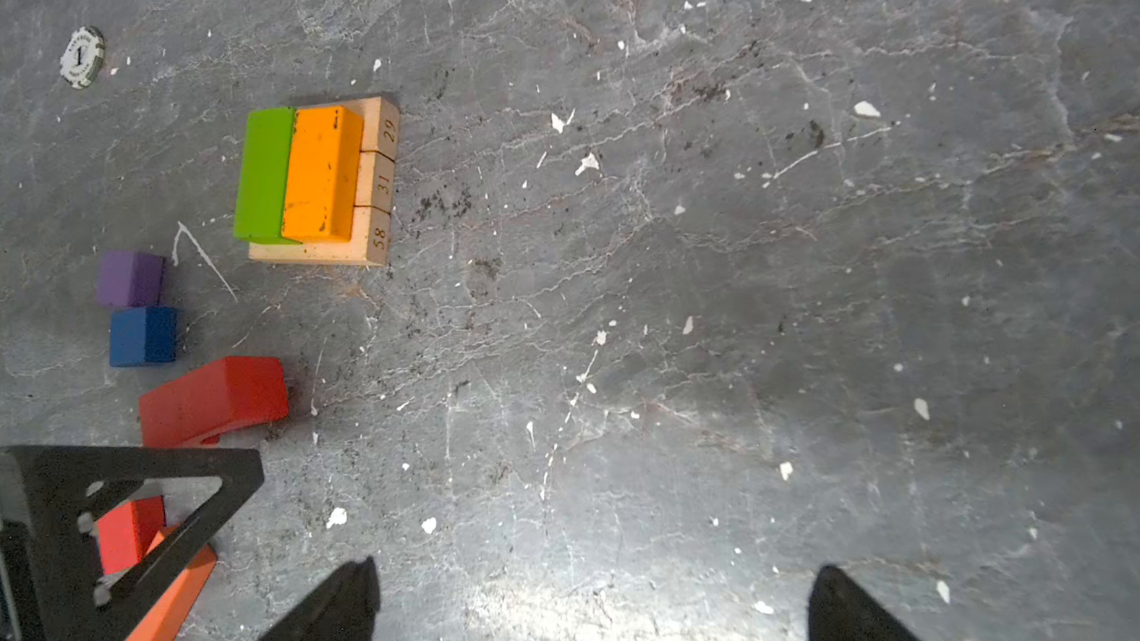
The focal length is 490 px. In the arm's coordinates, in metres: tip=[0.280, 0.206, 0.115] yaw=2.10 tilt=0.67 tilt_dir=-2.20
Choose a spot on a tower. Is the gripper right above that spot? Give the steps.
Tower: at (318, 182)
Spot straight below the gripper: (666, 479)
Error right in the image ≈ -0.150 m
Error up in the image ≈ 0.121 m
Image right, in the arm's axes = (cos(yaw), sin(yaw)) = (cos(2.10), sin(2.10)) = (-0.505, 0.863)
Image up, in the arm's axes = (-sin(yaw), cos(yaw)) = (-0.863, -0.505)
Move = error right · image right + error up · image up = -0.150 · (-0.505, 0.863) + 0.121 · (-0.863, -0.505) = (-0.029, -0.191) m
Goal = tip + move = (0.280, 0.206) + (-0.029, -0.191) = (0.251, 0.015) m
Length of the move = √((-0.029)² + (-0.191)²) = 0.193 m
Lined up (within 0.02 m)? 0.193 ≥ 0.02, so no
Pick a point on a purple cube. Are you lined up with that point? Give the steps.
Purple cube: at (130, 278)
Spot straight below the gripper: (666, 479)
Error right in the image ≈ -0.298 m
Error up in the image ≈ 0.092 m
Image right, in the arm's axes = (cos(yaw), sin(yaw)) = (cos(2.10), sin(2.10)) = (-0.505, 0.863)
Image up, in the arm's axes = (-sin(yaw), cos(yaw)) = (-0.863, -0.505)
Move = error right · image right + error up · image up = -0.298 · (-0.505, 0.863) + 0.092 · (-0.863, -0.505) = (0.071, -0.304) m
Goal = tip + move = (0.280, 0.206) + (0.071, -0.304) = (0.351, -0.098) m
Length of the move = √(0.071² + (-0.304)²) = 0.312 m
Lined up (within 0.02 m)? 0.312 ≥ 0.02, so no
